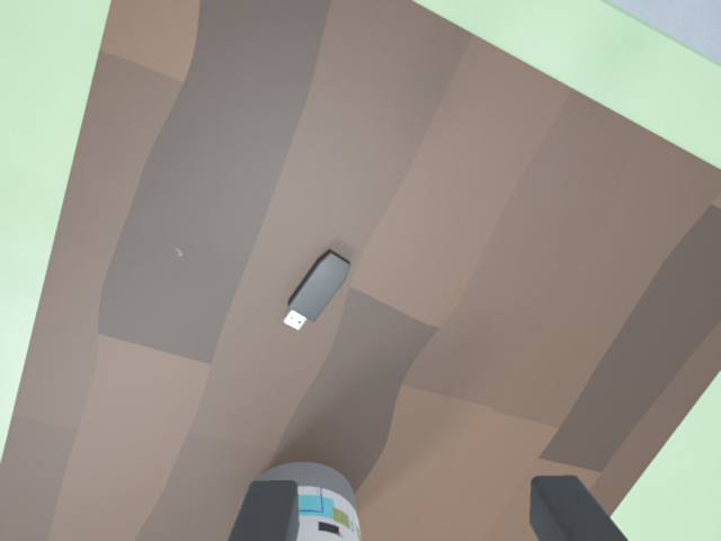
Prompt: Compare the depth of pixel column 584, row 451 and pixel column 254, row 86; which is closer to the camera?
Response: pixel column 254, row 86

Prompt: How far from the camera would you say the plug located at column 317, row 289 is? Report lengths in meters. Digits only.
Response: 0.186

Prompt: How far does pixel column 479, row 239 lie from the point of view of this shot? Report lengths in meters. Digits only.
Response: 0.197

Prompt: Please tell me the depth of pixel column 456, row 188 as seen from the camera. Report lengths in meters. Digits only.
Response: 0.187

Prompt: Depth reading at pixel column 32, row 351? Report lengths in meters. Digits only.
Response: 0.186

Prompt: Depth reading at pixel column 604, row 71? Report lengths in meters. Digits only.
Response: 0.180

